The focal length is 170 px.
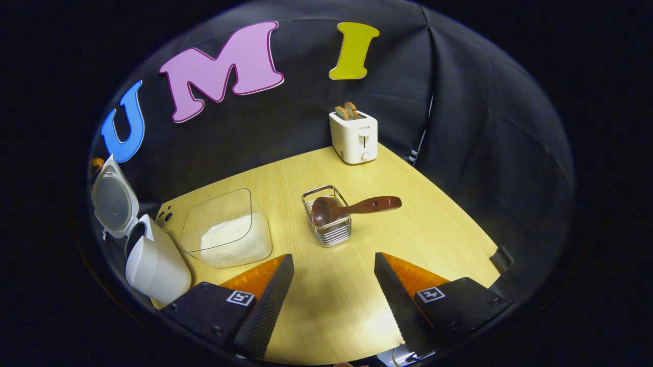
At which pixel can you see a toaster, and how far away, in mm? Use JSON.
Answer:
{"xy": [354, 136], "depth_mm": 474}

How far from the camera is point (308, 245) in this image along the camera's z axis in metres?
0.348

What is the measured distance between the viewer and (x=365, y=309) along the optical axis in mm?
218

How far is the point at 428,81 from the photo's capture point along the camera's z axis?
47.1 centimetres

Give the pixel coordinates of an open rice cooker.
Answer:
[153,260]

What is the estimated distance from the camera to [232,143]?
1.619 ft

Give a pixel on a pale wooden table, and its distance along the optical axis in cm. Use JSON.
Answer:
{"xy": [433, 225], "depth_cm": 33.9}

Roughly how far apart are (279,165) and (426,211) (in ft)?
1.766

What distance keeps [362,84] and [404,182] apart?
1.449 ft

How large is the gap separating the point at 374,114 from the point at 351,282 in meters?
0.680

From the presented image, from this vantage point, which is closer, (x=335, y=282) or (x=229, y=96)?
(x=335, y=282)

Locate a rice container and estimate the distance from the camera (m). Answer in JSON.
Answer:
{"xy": [227, 230], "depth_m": 0.360}

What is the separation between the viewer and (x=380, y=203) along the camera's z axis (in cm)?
21.4

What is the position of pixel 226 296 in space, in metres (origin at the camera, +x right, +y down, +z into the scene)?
(-0.057, 0.069, 0.059)

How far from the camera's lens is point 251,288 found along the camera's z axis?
3.18 inches

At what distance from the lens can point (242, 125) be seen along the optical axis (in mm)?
454

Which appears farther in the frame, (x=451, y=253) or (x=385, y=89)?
(x=385, y=89)

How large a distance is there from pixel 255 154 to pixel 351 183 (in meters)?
0.378

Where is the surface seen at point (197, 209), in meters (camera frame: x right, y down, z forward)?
(-0.336, 0.062, 0.322)

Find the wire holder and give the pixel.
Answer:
(334, 236)

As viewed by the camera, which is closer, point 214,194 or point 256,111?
point 256,111

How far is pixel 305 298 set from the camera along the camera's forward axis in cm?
24.8
